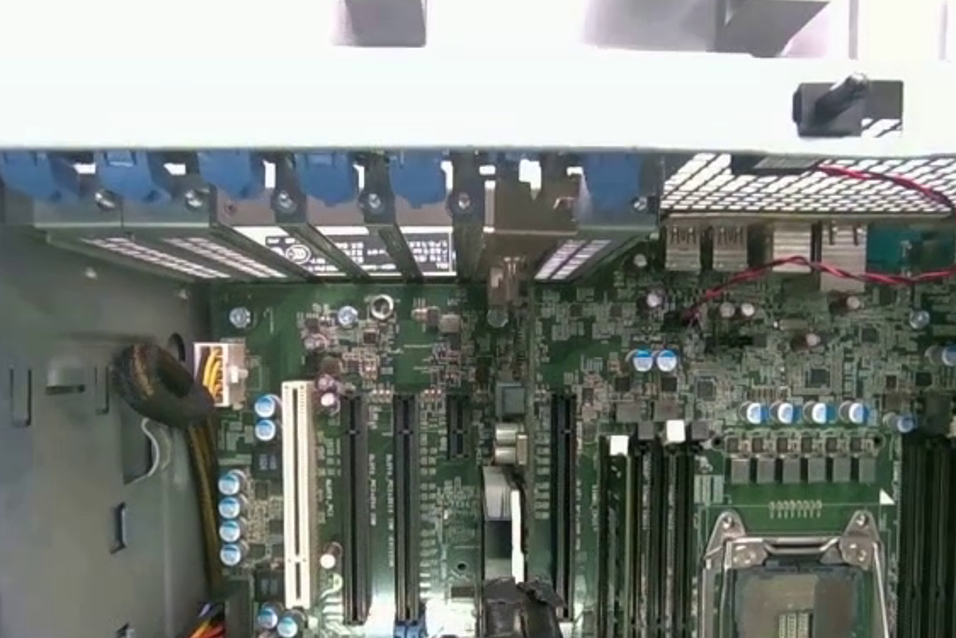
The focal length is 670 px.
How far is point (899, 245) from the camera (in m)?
0.26
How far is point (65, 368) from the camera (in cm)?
17.7
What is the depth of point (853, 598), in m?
0.27
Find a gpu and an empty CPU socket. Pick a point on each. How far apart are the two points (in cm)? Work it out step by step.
Gpu: at (504, 506), depth ~ 26.1 cm
Empty CPU socket: at (795, 615), depth ~ 27.0 cm
Gap across the image ~ 12.7 cm
Depth gap = 27.0 - 26.1 = 0.9 cm
Distance = sqrt(gap across the image**2 + depth gap**2) = sqrt(12.7**2 + 0.9**2) = 12.7 cm
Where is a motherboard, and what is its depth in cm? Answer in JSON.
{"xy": [439, 341], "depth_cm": 26.3}
